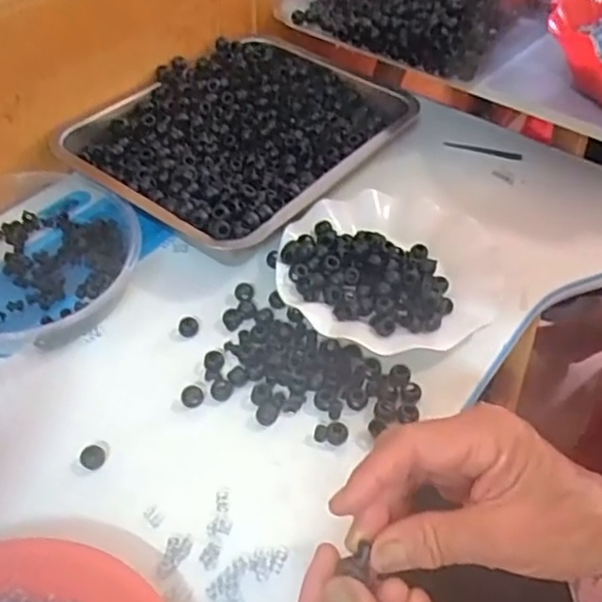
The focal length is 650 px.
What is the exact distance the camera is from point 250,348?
49.9cm

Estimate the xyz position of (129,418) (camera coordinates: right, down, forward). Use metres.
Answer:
(-0.122, 0.083, 0.462)

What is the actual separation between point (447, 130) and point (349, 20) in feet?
0.515

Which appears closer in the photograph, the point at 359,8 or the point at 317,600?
the point at 317,600

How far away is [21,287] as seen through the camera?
534 millimetres

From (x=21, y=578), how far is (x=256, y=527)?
138mm

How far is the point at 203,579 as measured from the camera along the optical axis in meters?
0.386

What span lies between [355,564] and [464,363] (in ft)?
0.740

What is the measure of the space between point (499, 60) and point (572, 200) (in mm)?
177

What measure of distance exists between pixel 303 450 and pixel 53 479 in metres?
0.167

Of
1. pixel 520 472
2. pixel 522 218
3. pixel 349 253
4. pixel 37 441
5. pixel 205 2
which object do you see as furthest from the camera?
pixel 205 2

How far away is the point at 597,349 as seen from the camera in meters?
1.263

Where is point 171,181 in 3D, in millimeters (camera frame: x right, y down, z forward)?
(-113, -105, 573)

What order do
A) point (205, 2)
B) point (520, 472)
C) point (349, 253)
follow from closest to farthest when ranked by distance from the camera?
point (520, 472), point (349, 253), point (205, 2)

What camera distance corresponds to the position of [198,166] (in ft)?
1.964

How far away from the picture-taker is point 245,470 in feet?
1.434

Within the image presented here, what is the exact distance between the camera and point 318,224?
0.573 metres

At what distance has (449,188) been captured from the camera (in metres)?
0.633

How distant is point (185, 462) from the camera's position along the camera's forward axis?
439 mm

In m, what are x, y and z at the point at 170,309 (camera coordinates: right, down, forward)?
(-0.106, 0.007, 0.534)

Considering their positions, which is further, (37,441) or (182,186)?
(182,186)

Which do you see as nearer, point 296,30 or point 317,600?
point 317,600

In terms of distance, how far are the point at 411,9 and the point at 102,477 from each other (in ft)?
1.735
